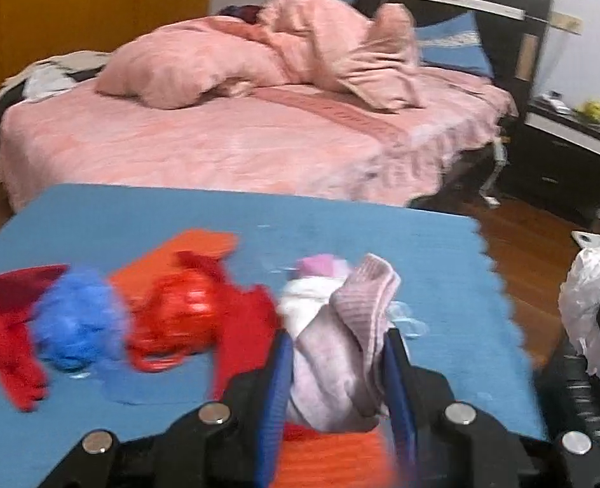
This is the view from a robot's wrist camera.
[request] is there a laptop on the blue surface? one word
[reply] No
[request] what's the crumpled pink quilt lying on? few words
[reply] on the bed
[request] From the camera, how far is point x=328, y=59?
[reply] around 43.3 inches
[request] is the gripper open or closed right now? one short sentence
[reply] The gripper is closed on a pale, ribbed piece of fabric.
[request] Which is at a greater distance from the camera, point x=191, y=342 or the spot at x=342, y=337?
[reply] point x=191, y=342
[request] How much greater is the camera distance to point x=302, y=171 than to point x=352, y=392?
[reply] around 23.3 inches
[request] Can you tell me which is farther away, point x=121, y=474 or point x=287, y=264?
[reply] point x=287, y=264
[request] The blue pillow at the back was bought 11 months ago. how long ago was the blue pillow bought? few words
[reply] 11 months ago
